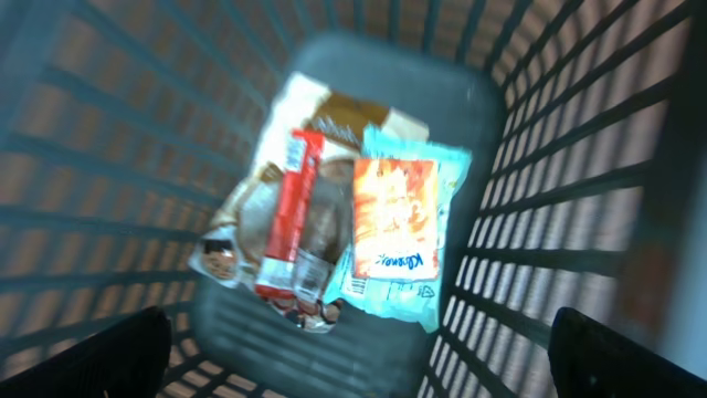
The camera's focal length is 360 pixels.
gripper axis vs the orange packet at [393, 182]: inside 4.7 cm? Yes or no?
Yes

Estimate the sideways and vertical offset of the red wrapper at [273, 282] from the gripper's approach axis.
7.2 cm to the left; 13.3 cm down

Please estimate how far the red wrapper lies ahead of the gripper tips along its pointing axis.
18.3 cm

